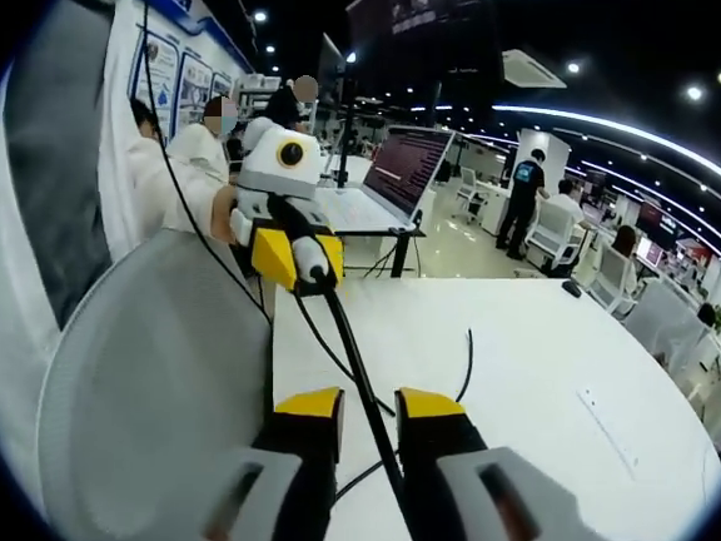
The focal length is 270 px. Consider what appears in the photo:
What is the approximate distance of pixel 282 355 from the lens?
0.411 meters

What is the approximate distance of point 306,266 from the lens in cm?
16.3

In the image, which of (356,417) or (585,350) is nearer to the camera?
(356,417)

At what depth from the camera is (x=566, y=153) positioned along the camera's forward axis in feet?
13.580

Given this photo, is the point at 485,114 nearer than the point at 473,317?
No

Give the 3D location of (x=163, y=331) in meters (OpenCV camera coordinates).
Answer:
(-0.206, 0.062, 0.213)

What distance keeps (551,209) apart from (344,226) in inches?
98.95

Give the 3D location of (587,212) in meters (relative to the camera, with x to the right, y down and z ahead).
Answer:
(2.806, -0.742, 2.316)

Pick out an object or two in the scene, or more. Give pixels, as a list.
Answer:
- cable (351,347)

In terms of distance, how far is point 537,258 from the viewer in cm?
277.1

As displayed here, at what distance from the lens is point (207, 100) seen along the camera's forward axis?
2.287 meters

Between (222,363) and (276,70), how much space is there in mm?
4992

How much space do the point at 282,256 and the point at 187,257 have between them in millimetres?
204

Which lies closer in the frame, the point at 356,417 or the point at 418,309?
the point at 356,417

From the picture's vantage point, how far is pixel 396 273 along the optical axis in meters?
0.838

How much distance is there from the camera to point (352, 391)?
1.209 feet

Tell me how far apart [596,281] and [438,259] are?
165.9cm

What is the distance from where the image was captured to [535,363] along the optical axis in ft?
1.485
